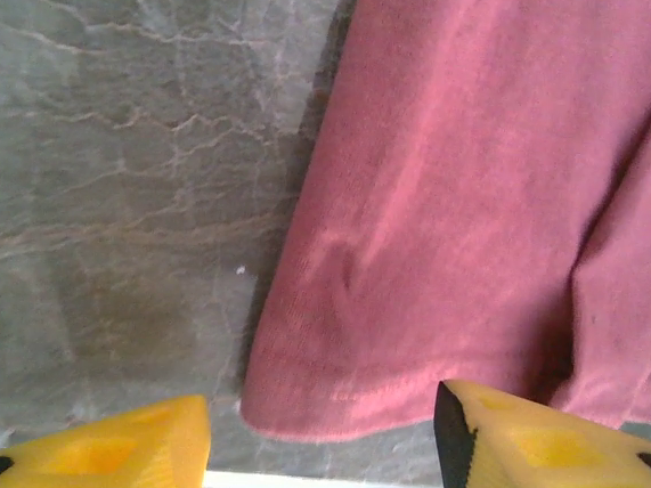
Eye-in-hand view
Query: is the surface at (x=68, y=97) further away than 5 inches from cam
(yes/no)
Result: no
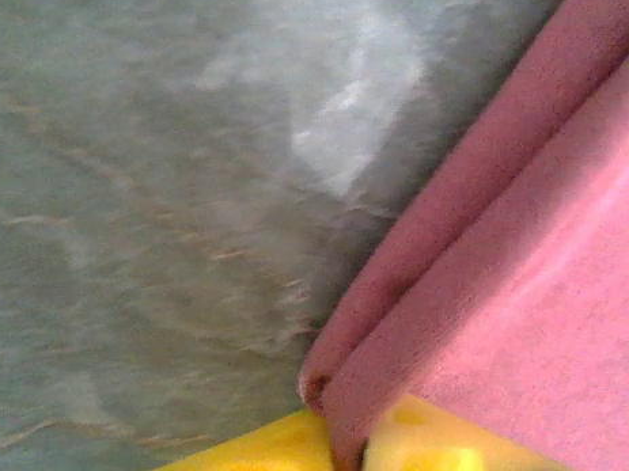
Query: is the surface at (x=442, y=454) further away than 3 inches from cam
(yes/no)
Result: no
